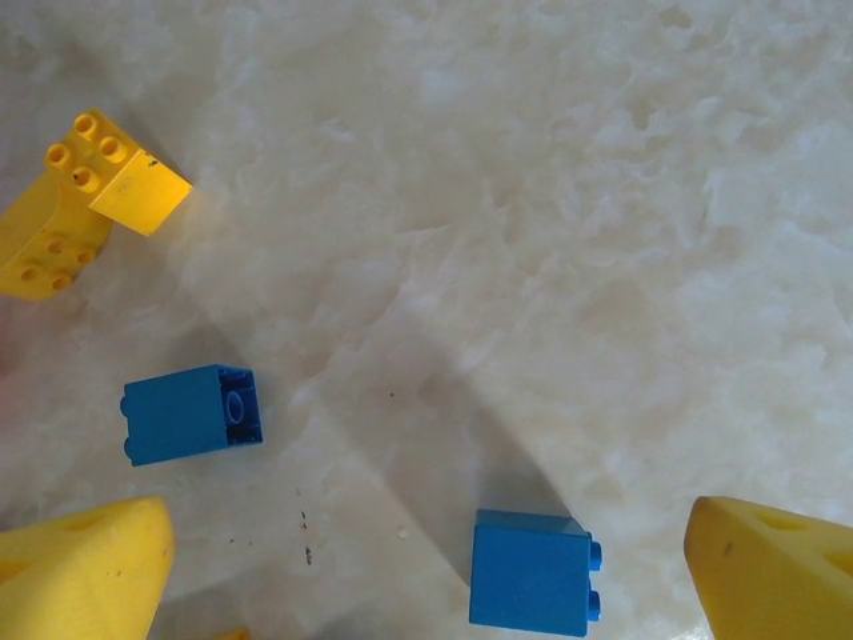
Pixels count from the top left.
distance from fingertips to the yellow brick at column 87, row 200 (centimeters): 19.6
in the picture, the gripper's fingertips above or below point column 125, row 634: above
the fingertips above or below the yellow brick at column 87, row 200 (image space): below
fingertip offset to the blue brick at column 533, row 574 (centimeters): 3.5 to the right / 7.6 down / 5.0 forward
